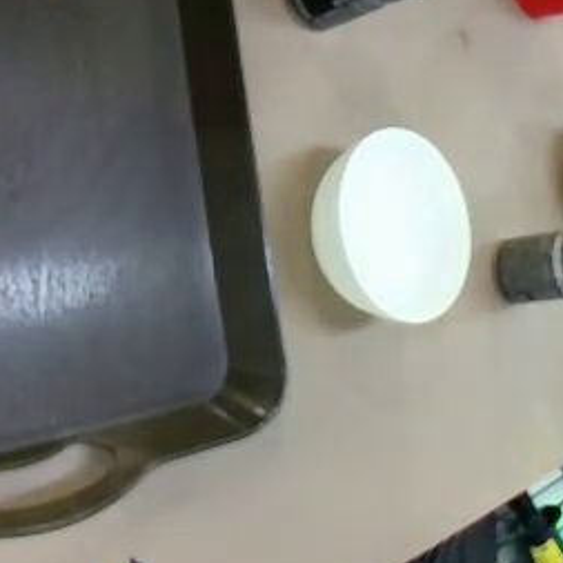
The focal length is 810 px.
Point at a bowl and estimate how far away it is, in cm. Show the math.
Pixel: (390, 205)
Edges: (391, 127), (391, 321)
Size in pixels = 321 - 127 = 194 px
Physical size ≈ 11.0 cm
Depth = focal length · physical size / size in pixels = 810 · 11.0 / 194 = 45.9 cm
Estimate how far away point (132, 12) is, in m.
0.397
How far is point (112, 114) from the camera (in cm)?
38.2
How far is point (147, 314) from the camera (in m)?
0.385
